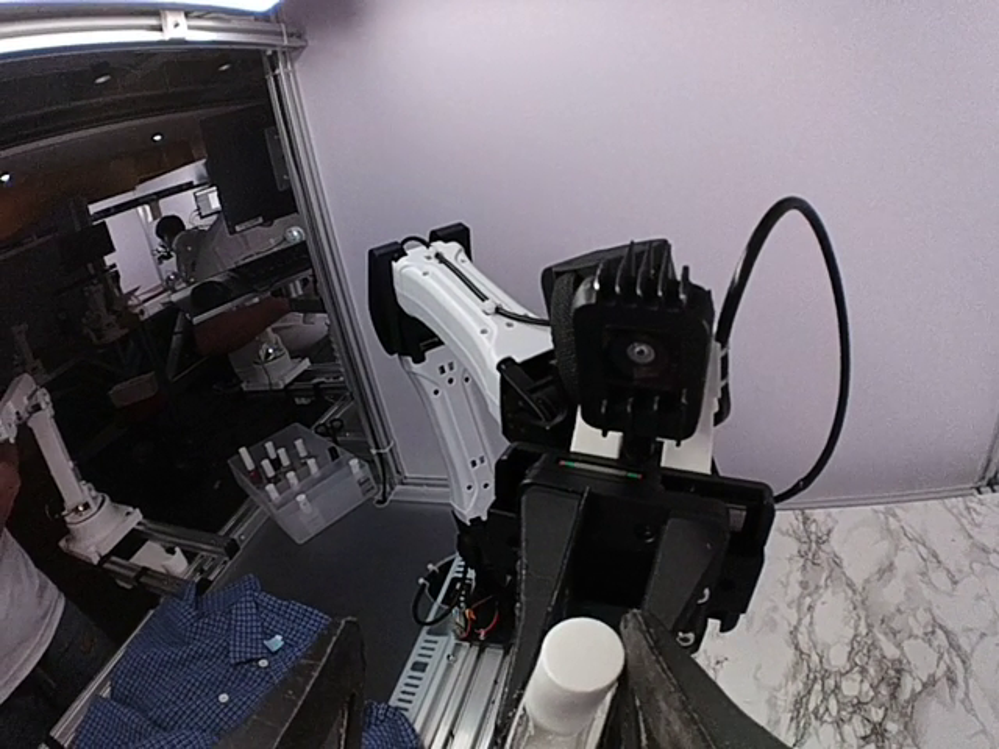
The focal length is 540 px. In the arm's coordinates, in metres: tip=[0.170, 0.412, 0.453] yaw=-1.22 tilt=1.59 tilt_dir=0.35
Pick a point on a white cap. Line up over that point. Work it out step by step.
White cap: pixel (581, 662)
Where the gripper would land: (512, 720)
Error right in the image: about 0.016 m
Error up in the image: about -0.006 m, ignoring height (the point only appears above the landing spot because of the viewpoint)
Image right, in the arm's axes = (cos(yaw), sin(yaw)) = (cos(-1.22), sin(-1.22)) = (0.344, -0.939)
Image up, in the arm's axes = (-sin(yaw), cos(yaw)) = (0.939, 0.344)
Move = error right * image right + error up * image up = 0.016 * (0.344, -0.939) + (-0.006) * (0.939, 0.344) = (0.000, -0.017) m
New position = tip + move = (0.170, 0.412) + (0.000, -0.017) = (0.170, 0.395) m
Distance to move = sqrt(0.000^2 + (-0.017)^2) = 0.017 m
Lined up before moving (within 0.02 m)? 0.017 < 0.02, so yes
